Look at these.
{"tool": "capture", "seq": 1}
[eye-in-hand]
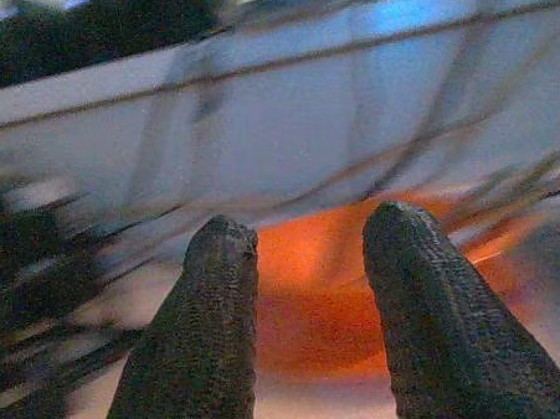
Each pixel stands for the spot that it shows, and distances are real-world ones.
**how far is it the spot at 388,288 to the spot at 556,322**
around 25.6 cm

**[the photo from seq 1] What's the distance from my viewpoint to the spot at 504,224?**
around 30.2 cm

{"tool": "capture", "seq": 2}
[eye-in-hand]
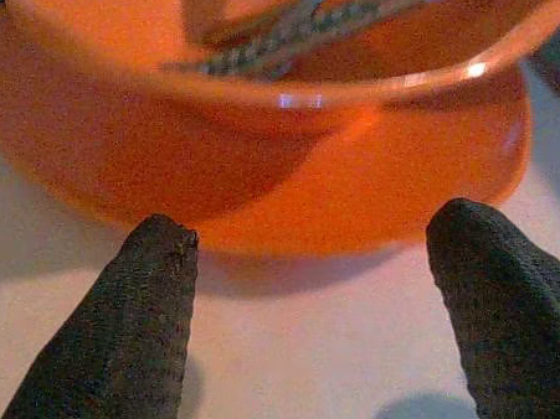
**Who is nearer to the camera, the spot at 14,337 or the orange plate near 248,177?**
the spot at 14,337

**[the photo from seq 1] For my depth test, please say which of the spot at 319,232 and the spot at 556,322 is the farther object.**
the spot at 319,232

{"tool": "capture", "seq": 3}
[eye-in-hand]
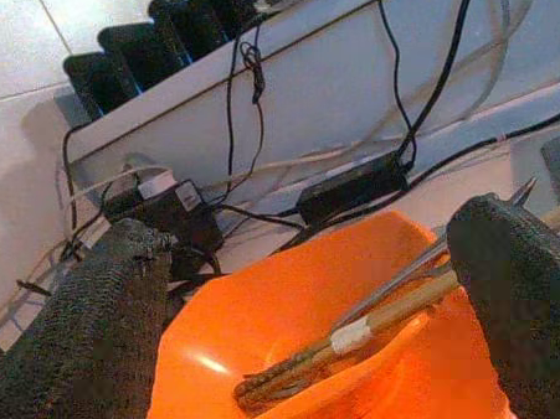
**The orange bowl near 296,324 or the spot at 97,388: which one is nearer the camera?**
the spot at 97,388

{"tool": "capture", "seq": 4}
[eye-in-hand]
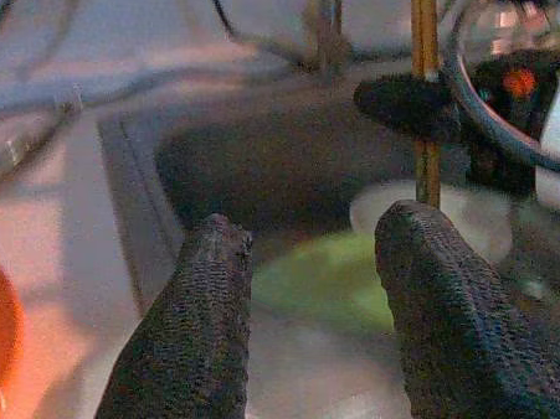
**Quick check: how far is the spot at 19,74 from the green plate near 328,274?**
around 34.5 cm

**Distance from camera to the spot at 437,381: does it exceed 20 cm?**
nope

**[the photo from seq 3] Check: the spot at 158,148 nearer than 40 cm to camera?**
nope

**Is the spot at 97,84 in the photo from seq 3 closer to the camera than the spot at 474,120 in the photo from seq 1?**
nope

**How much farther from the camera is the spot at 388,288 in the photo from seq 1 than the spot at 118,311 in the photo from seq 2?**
2.2 cm

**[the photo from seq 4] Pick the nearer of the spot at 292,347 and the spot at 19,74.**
the spot at 292,347

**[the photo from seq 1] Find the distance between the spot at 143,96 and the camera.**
around 51.9 cm

